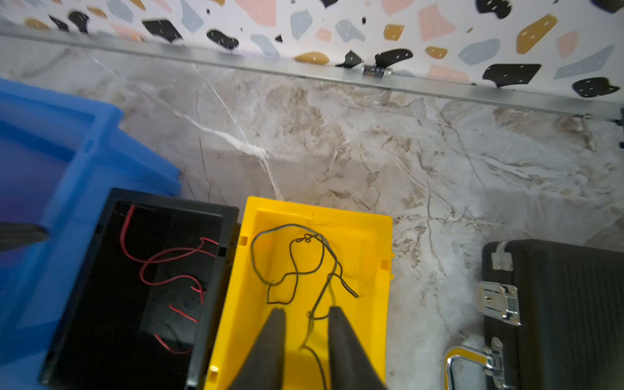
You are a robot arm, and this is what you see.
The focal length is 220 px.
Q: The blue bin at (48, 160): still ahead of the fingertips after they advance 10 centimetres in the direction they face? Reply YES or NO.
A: YES
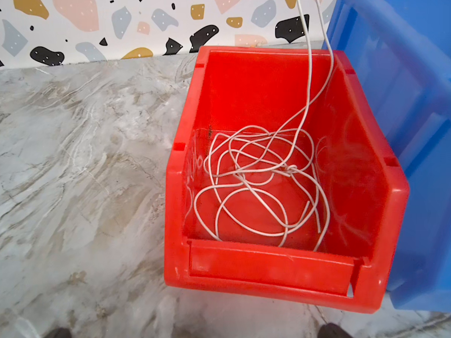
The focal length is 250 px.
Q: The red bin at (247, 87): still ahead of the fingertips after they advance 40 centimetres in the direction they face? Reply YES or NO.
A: NO
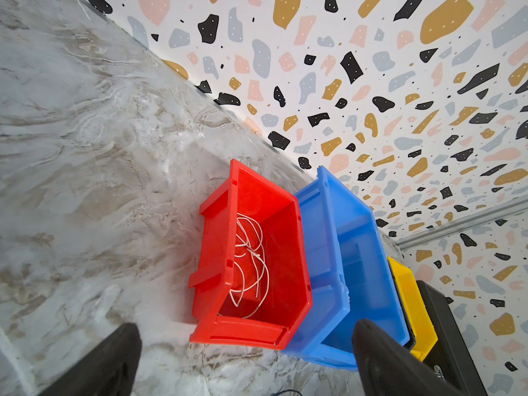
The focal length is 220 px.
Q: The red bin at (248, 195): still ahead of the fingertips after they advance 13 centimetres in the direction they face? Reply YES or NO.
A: YES
